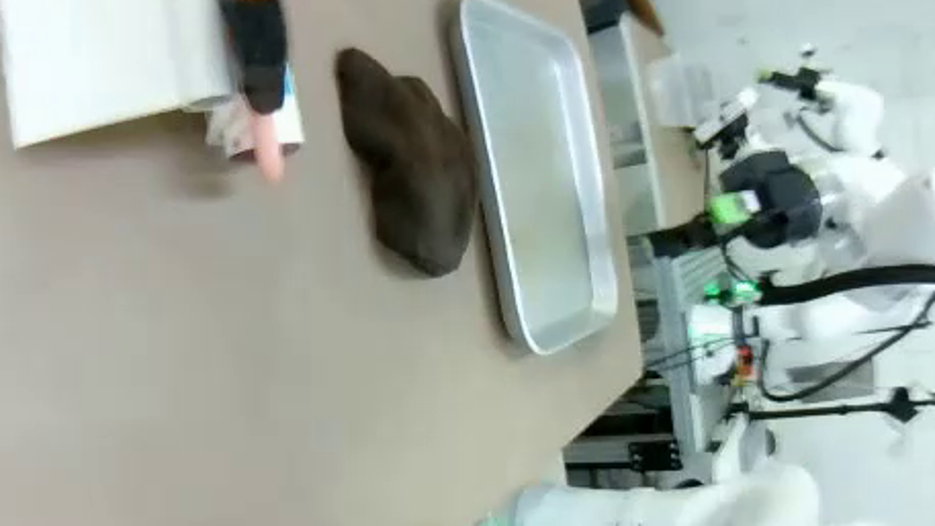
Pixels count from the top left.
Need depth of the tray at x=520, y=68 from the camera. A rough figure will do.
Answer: about 78 cm
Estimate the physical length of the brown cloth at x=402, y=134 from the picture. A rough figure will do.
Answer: about 16 cm
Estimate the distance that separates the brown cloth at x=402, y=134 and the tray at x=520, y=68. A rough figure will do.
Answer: about 34 cm
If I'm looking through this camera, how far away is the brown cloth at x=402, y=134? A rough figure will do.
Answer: about 52 cm
